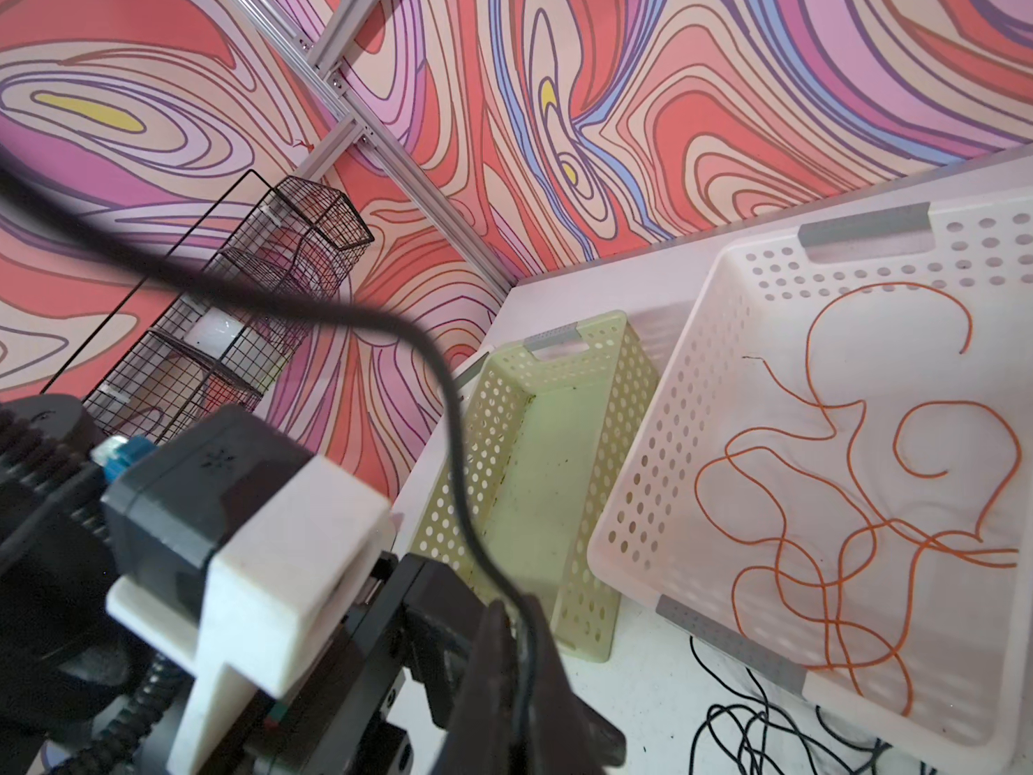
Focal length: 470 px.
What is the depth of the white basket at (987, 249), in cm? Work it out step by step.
True size ≈ 29.8 cm
Opposite edges: (796, 692), (857, 216)
Size in pixels = √((857 − 796)² + (692 − 216)²) = 480 px
Distance = focal length × true size / size in pixels = 470 × 29.8 / 480 = 29.2 cm
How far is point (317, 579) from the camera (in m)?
0.084
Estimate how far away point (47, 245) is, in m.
0.544
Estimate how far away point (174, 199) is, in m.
0.621
